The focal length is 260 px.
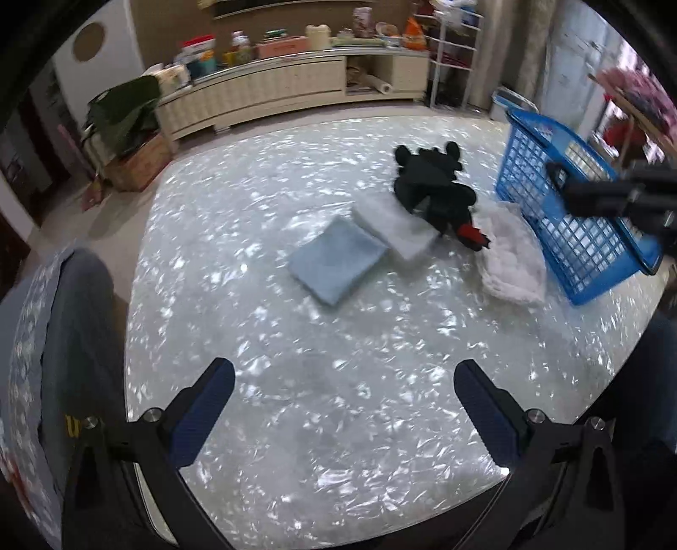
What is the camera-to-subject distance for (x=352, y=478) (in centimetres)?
16.1

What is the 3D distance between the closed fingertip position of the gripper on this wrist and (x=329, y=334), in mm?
94

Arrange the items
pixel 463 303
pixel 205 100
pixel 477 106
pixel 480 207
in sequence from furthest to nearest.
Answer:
1. pixel 477 106
2. pixel 205 100
3. pixel 480 207
4. pixel 463 303

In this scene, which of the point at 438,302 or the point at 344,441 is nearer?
the point at 344,441

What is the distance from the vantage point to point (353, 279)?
239mm

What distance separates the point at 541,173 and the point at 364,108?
1.494 metres

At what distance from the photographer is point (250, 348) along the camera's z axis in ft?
0.711

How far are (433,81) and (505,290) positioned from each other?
178.3cm

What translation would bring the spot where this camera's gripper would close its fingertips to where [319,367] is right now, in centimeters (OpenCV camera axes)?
(-1.9, 3.5, 7.9)

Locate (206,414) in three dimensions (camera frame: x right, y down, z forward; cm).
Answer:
(-5.0, 4.8, 7.7)

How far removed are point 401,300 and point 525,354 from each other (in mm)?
144

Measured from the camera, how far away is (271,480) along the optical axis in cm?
15.8

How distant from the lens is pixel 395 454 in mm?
171

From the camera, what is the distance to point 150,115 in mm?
895

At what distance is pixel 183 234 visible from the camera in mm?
287

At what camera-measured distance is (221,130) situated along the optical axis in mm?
1240

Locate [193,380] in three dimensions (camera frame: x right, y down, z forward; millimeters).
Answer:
(-137, 90, 198)

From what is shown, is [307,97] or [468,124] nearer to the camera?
[468,124]

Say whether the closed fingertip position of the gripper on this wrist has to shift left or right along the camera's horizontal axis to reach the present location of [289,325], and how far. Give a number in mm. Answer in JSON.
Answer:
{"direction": "left", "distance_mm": 47}

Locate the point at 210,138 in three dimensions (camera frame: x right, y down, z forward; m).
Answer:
(-0.784, -0.864, 1.225)

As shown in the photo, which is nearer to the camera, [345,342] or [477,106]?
[345,342]

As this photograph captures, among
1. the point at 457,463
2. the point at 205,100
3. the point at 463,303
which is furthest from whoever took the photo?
the point at 205,100

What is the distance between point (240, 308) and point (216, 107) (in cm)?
146.6

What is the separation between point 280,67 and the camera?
1012mm

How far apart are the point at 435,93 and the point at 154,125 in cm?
179.2

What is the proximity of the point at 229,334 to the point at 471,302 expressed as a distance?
236 millimetres

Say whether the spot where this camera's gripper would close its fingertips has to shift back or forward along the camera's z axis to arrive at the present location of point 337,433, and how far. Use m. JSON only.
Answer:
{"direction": "forward", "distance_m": 0.051}
